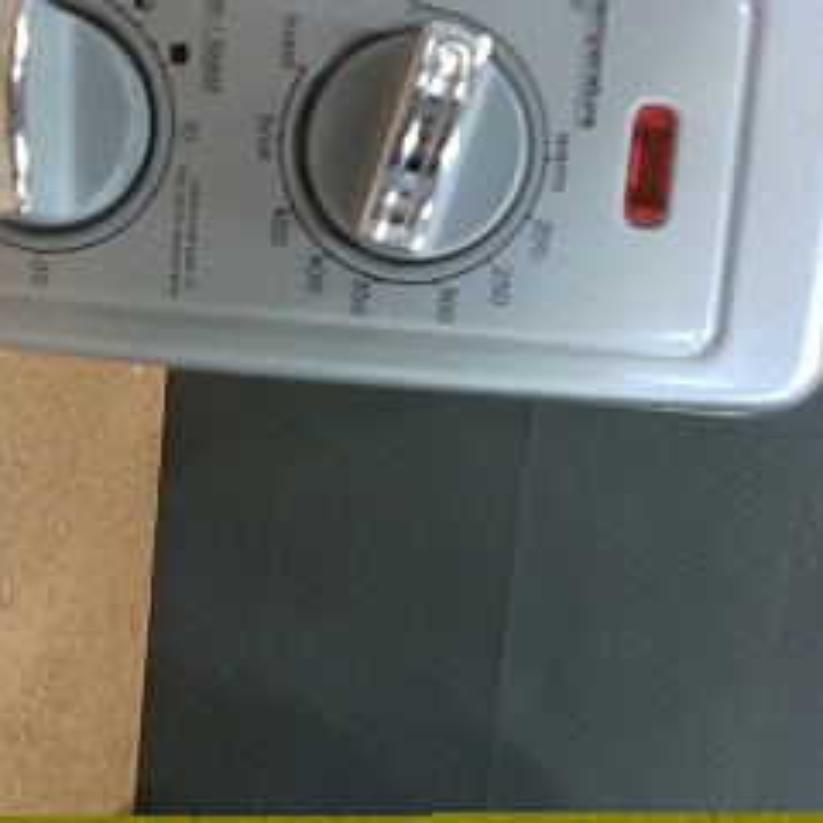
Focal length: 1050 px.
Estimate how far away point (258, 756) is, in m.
0.576
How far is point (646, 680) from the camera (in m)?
0.515
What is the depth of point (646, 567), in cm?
50.7
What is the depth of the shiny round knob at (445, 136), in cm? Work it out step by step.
Actual size ≈ 3.5 cm
Opposite edges: (314, 184), (527, 108)
Apparent size = sqrt((527 - 314)^2 + (184 - 108)^2) = 226 px
Depth = focal length * actual size / apparent size = 1050 * 3.5 / 226 = 16.3 cm
